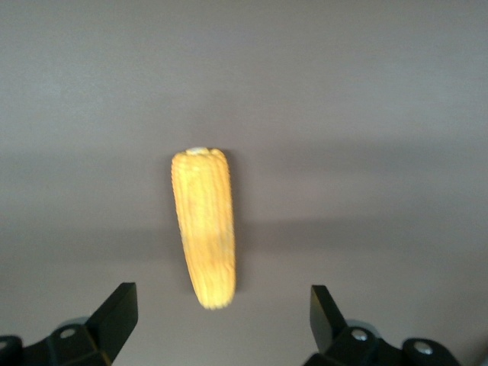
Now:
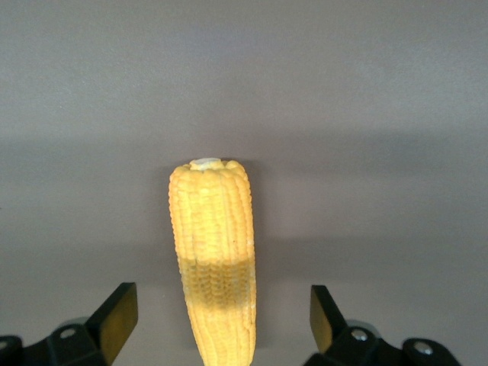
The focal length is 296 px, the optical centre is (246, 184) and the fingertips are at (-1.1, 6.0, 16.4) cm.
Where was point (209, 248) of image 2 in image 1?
[199, 208]
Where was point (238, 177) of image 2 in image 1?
[218, 159]
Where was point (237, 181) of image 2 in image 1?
[218, 162]
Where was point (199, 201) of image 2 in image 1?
[192, 175]
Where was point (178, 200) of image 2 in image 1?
[178, 175]
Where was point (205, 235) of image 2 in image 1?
[197, 198]
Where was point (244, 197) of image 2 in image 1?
[223, 174]
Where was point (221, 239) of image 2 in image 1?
[207, 201]
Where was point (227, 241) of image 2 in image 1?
[212, 202]
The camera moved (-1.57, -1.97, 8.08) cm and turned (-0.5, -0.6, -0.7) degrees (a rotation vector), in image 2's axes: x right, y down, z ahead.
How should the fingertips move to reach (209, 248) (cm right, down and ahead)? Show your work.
Match in image 1: (199, 208)
Lens distortion: small
With the camera's turn undone = (199, 208) rotated by (0.5, 0.6, 0.7) degrees = (202, 205)
Shift in y = 205 − 248 = -43 px
Pixels from centre = 205 − 184 = 21 px
Depth = (focal length × move down − pixels from centre × move ahead) ÷ shift = (296 × (-1.97) − 21 × 8.08) ÷ (-43) = (-583.12 − 169.68) ÷ (-43) = -752.8 ÷ (-43) = 17.5 cm
Right of the camera = (x − centre x) × depth ÷ focal length = (209 − 246) × 17.5 ÷ 296 = -2.2 cm
Down from the camera = (y − centre y) × depth ÷ focal length = (248 − 184) × 17.5 ÷ 296 = 3.8 cm
From the fingertips = (right, down, depth) − fingertips = (-2.2, 3.8, 17.5) − (-1.1, 6.0, 16.4) = (-1.1, -2.2, 1.1) cm
If I closed now, would that point be between the fingertips? no
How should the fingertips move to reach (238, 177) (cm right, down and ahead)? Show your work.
Match in image 1: (218, 159)
Lens distortion: small
With the camera's turn undone = (218, 159) rotated by (0.5, 0.6, 0.7) degrees = (221, 156)
Shift in y = 156 − 177 = -21 px
Pixels from centre = 156 − 184 = -28 px
Depth = (focal length × move down − pixels from centre × move ahead) ÷ shift = (296 × (-1.97) − (-28) × 8.08) ÷ (-21) = (-583.12 − (-226.24)) ÷ (-21) = -356.88 ÷ (-21) = 17.0 cm
Right of the camera = (x − centre x) × depth ÷ focal length = (238 − 246) × 17.0 ÷ 296 = -0.5 cm
Down from the camera = (y − centre y) × depth ÷ focal length = (177 − 184) × 17.0 ÷ 296 = -0.4 cm
From the fingertips = (right, down, depth) − fingertips = (-0.5, -0.4, 17.0) − (-1.1, 6.0, 16.4) = (0.6, -6.4, 0.6) cm
If I closed now, would that point be between the fingertips? no
